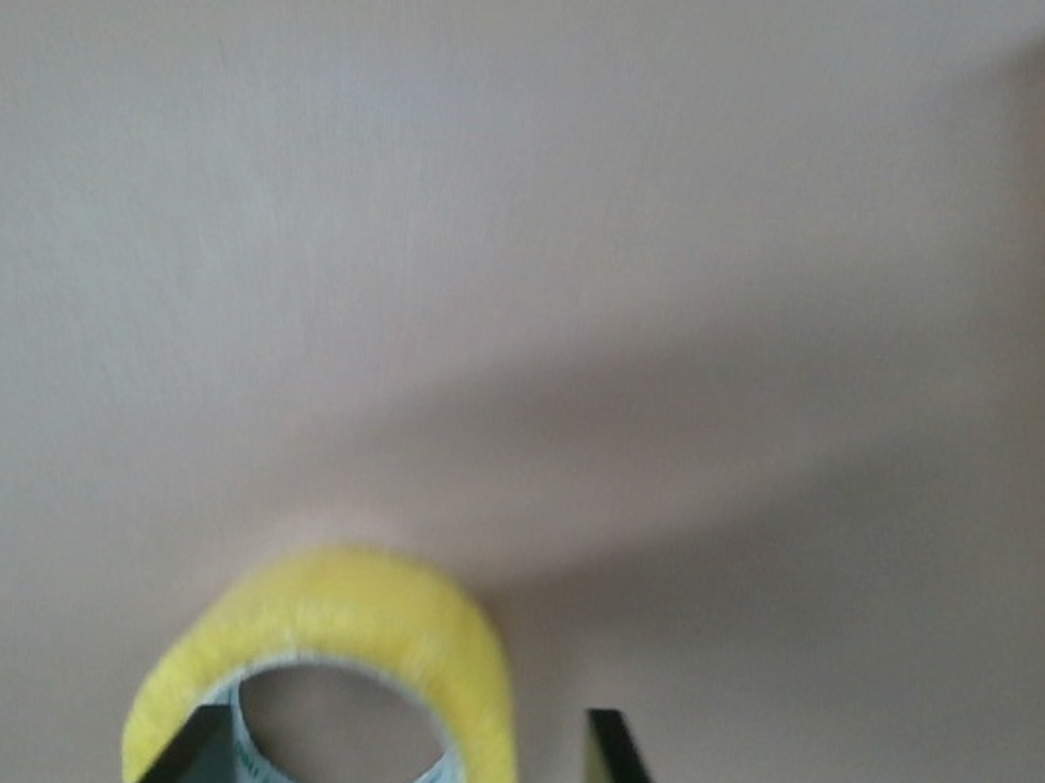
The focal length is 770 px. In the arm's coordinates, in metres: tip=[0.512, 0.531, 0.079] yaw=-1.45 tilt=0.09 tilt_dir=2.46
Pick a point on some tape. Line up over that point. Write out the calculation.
Tape: at (401, 618)
Where the gripper would land: (424, 700)
Error right in the picture ~ -0.006 m
Error up in the picture ~ 0.017 m
Picture right, in the arm's axes = (cos(yaw), sin(yaw)) = (cos(-1.45), sin(-1.45)) = (0.121, -0.993)
Picture up, in the arm's axes = (-sin(yaw), cos(yaw)) = (0.993, 0.121)
Move = error right * picture right + error up * picture up = -0.006 * (0.121, -0.993) + 0.017 * (0.993, 0.121) = (0.016, 0.008) m
New position = tip + move = (0.512, 0.531) + (0.016, 0.008) = (0.528, 0.539) m
Distance to move = sqrt(0.016**2 + 0.008**2) = 0.018 m
Lined up to begin with (within 0.02 m)? 0.018 < 0.02, so yes
